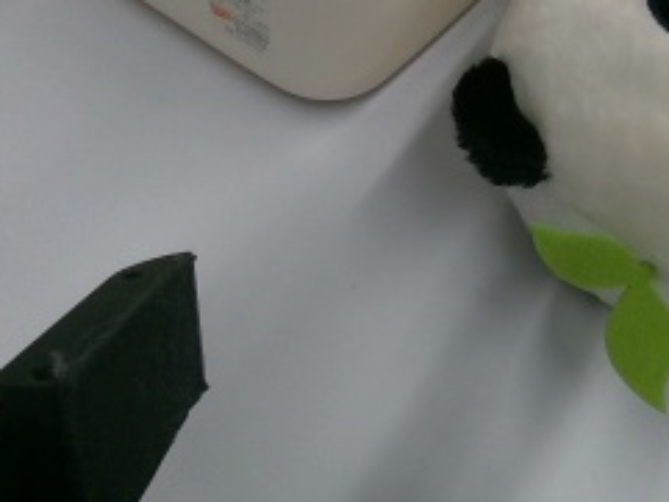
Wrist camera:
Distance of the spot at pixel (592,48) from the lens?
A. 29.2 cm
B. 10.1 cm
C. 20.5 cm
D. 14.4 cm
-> D
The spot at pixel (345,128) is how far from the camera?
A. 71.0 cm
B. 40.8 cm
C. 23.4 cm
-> C
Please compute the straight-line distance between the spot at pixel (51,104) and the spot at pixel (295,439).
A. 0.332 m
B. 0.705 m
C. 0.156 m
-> C
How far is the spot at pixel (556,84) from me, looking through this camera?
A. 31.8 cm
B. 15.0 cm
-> B
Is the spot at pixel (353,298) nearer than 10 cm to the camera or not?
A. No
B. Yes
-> A
